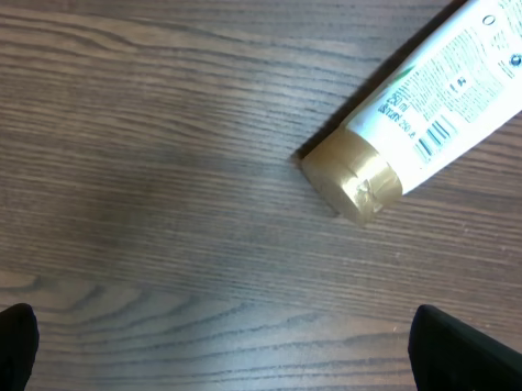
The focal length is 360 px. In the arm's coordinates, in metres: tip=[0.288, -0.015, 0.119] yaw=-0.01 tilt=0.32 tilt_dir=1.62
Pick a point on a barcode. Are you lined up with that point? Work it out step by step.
Barcode: at (442, 132)
Where the gripper would land: (221, 224)
Gap right in the picture ≈ 0.106 m
Gap up in the picture ≈ 0.055 m
Picture right, in the arm's axes = (cos(yaw), sin(yaw)) = (cos(-0.01), sin(-0.01)) = (1.000, -0.010)
Picture up, in the arm's axes = (-sin(yaw), cos(yaw)) = (0.010, 1.000)
Move = gap right × picture right + gap up × picture up = 0.106 × (1.000, -0.010) + 0.055 × (0.010, 1.000) = (0.107, 0.054) m
Goal = tip + move = (0.288, -0.015) + (0.107, 0.054) = (0.395, 0.039) m
Length of the move = √(0.107² + 0.054²) = 0.120 m
Lined up (within 0.02 m)? 0.120 ≥ 0.02, so no
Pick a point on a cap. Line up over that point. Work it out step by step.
Cap: at (350, 174)
Where the gripper would land: (221, 224)
Gap right in the picture ≈ 0.062 m
Gap up in the picture ≈ 0.035 m
Picture right, in the arm's axes = (cos(yaw), sin(yaw)) = (cos(-0.01), sin(-0.01)) = (1.000, -0.010)
Picture up, in the arm's axes = (-sin(yaw), cos(yaw)) = (0.010, 1.000)
Move = gap right × picture right + gap up × picture up = 0.062 × (1.000, -0.010) + 0.035 × (0.010, 1.000) = (0.062, 0.034) m
Goal = tip + move = (0.288, -0.015) + (0.062, 0.034) = (0.350, 0.019) m
Length of the move = √(0.062² + 0.034²) = 0.071 m
Already lined up (within 0.02 m)? 0.071 ≥ 0.02, so no
